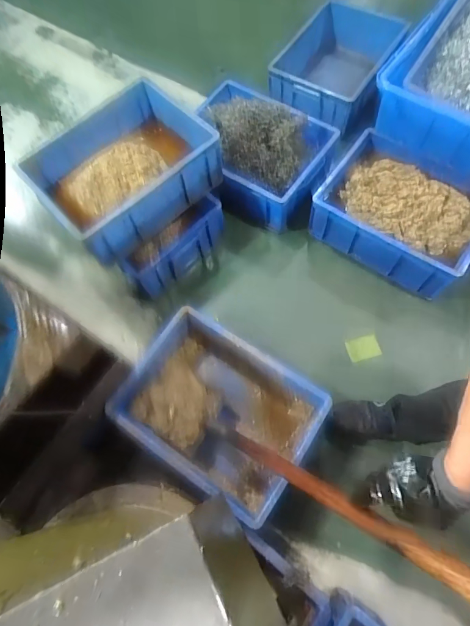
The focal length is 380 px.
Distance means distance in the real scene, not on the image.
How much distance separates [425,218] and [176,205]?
71.2 cm

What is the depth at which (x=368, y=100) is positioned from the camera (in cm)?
128.3

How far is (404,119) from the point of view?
109.5cm

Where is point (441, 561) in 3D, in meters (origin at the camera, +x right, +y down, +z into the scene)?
(0.266, 0.320, 0.483)

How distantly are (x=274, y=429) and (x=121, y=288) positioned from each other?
0.684 m

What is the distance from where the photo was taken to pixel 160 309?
3.929ft

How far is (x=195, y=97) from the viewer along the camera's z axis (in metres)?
1.548

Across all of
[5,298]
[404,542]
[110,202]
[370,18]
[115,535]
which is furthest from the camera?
[370,18]

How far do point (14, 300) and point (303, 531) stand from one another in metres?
0.909

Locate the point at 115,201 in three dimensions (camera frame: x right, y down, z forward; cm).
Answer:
(-32.3, -30.4, 101.7)

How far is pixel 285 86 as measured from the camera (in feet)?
4.351

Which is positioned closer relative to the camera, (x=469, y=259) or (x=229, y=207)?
(x=469, y=259)

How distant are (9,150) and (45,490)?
126.7 centimetres

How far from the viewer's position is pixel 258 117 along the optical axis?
1136mm

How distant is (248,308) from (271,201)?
0.343 m

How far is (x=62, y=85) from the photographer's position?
154.8cm

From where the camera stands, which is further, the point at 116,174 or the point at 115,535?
the point at 116,174

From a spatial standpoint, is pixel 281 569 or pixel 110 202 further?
pixel 110 202

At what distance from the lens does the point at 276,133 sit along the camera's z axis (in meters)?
1.161

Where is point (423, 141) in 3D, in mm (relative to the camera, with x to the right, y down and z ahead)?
(554, -506, 1105)

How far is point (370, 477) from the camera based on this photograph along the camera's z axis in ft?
3.241

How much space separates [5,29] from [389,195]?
183.7cm

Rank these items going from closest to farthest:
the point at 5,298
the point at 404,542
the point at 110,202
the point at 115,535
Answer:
1. the point at 404,542
2. the point at 115,535
3. the point at 5,298
4. the point at 110,202
